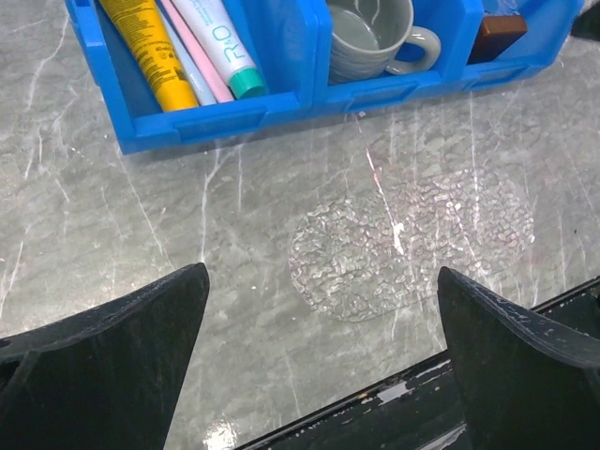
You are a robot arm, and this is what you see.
[request] left shift needed to align gripper with the yellow tube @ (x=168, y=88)? Write 1 for yes and 0 for no.
[reply] 1
[request] Which way, and how far, should the hand shift sideways to be centered on the toothpaste @ (x=210, y=21), in inches? Roughly is fine.
[reply] left: 4 inches
[request] I need the approach-axis distance from the fingertips to the yellow tube. Use inches. Roughly is fine.
[reply] 8 inches
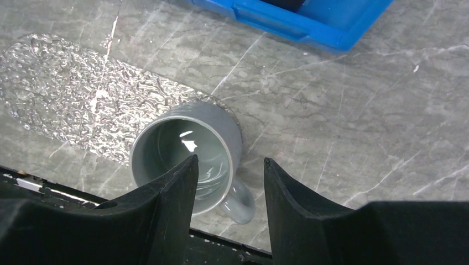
[request] left shift needed to align gripper with the gray mug? Write 1 for yes and 0 for no.
[reply] 1
[request] I need the approach-axis distance from the fingertips to the gray mug. Use inches. Roughly is fine.
[reply] 4 inches
